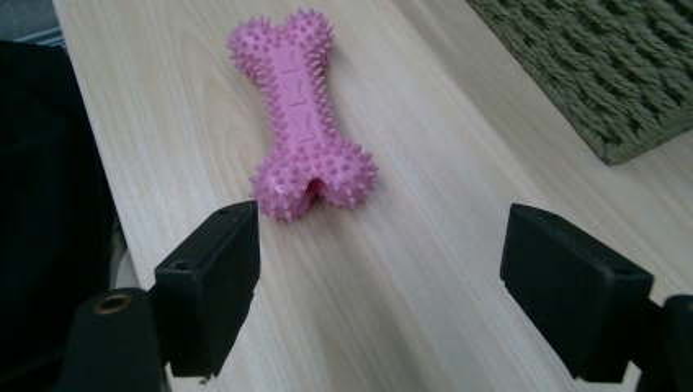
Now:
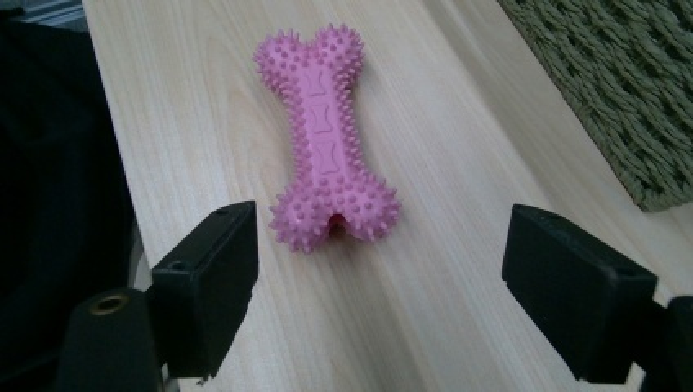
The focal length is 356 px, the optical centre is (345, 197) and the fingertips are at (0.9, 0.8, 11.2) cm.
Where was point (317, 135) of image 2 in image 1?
[292, 107]
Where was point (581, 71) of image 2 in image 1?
[536, 40]
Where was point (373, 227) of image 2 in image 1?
[351, 188]
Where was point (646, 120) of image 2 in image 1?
[598, 75]
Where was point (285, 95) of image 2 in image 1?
[259, 76]
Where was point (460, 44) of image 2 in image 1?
[423, 27]
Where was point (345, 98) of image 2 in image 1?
[317, 75]
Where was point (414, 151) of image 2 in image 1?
[387, 124]
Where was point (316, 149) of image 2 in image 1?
[291, 120]
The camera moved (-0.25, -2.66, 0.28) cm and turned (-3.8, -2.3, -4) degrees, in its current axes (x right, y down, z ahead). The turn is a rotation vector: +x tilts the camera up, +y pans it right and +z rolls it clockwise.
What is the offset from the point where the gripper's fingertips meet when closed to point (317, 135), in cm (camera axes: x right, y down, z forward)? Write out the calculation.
Match in image 1: (292, 107)
Lens distortion: small
With the camera's turn undone = (292, 107) rotated by (3.8, 2.3, 4) degrees = (313, 79)
Parallax in y = 79 − 135 = -56 px
Pixels from centre = 79 − 197 = -118 px
Depth = (focal length × move down − pixels from centre × move ahead) ÷ parallax = (356 × (-2.66) − (-118) × 0.28) ÷ (-56) = (-946.96 − (-33.04)) ÷ (-56) = -913.92 ÷ (-56) = 16.3 cm
Right of the camera = (x − centre x) × depth ÷ focal length = (317 − 345) × 16.3 ÷ 356 = -1.3 cm
Down from the camera = (y − centre y) × depth ÷ focal length = (135 − 197) × 16.3 ÷ 356 = -2.8 cm
Offset = (right, down, depth) − fingertips = (-1.3, -2.8, 16.3) − (0.9, 0.8, 11.2) = (-2.2, -3.6, 5.1) cm
Would closing now pinch that exact spot? no
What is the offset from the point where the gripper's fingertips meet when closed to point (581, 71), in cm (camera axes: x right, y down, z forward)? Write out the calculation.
Match in image 1: (536, 40)
Lens distortion: small
With the camera's turn undone = (536, 40) rotated by (3.8, 2.3, 4) degrees = (573, 22)
Parallax in y = 22 − 71 = -49 px
Pixels from centre = 22 − 197 = -175 px
Depth = (focal length × move down − pixels from centre × move ahead) ÷ parallax = (356 × (-2.66) − (-175) × 0.28) ÷ (-49) = (-946.96 − (-49)) ÷ (-49) = -897.96 ÷ (-49) = 18.3 cm
Right of the camera ≈ 12.3 cm
Down from the camera ≈ -6.6 cm
Offset = (right, down, depth) − fingertips = (12.3, -6.6, 18.3) − (0.9, 0.8, 11.2) = (11.4, -7.4, 7.1) cm
Would closing now pinch that exact spot? no
